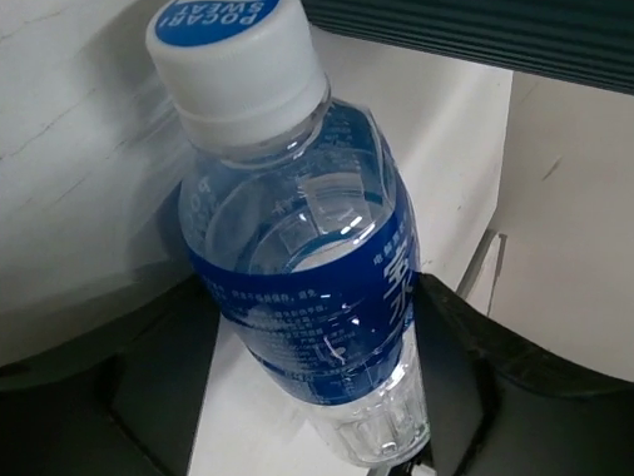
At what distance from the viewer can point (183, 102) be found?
0.09m

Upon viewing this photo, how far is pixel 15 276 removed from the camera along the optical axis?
0.328 feet

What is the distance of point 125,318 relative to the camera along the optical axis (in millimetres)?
104

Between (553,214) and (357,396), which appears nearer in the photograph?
(357,396)

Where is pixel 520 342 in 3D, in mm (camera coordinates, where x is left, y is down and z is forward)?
(-38, 19, 90)

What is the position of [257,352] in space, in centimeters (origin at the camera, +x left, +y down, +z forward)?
(1.6, 3.1, 13.5)

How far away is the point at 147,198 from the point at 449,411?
86 mm

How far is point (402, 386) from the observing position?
6.27 inches

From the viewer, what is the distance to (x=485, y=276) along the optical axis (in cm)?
68.9

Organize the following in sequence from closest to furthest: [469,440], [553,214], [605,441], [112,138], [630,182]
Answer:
[605,441]
[469,440]
[112,138]
[630,182]
[553,214]

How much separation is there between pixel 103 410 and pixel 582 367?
0.08 m

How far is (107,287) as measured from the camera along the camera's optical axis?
0.400 feet

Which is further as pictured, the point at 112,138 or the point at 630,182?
the point at 630,182

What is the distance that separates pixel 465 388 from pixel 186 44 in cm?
7.8

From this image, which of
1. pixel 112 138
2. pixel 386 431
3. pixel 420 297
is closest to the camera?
pixel 112 138

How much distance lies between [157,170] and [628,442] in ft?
0.36

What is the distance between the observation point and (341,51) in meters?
0.19

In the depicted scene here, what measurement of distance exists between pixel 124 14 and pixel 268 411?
0.17 metres

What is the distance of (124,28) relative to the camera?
0.342 ft

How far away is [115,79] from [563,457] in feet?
0.35

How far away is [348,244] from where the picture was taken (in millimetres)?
108

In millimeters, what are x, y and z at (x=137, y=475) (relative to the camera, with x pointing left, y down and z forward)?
(33, 43, 91)

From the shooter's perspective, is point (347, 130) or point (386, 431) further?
point (386, 431)
